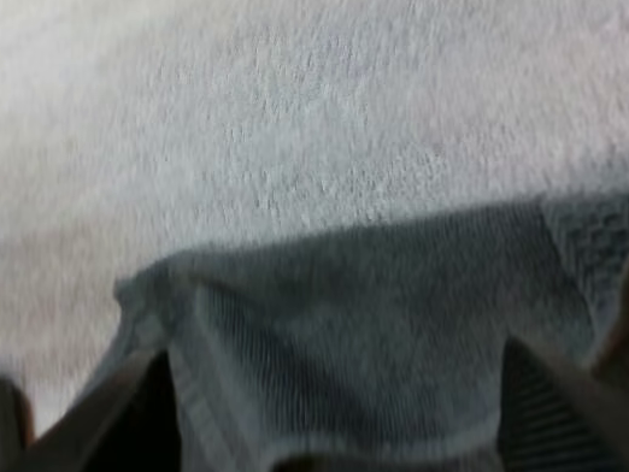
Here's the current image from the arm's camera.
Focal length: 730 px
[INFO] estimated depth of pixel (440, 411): 26.1 centimeters
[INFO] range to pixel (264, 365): 32.0 centimeters
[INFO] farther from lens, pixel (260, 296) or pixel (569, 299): pixel (260, 296)
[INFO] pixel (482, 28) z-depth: 25.5 centimeters
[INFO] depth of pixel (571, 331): 23.4 centimeters
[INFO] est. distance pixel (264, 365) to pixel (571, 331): 13.6 centimeters
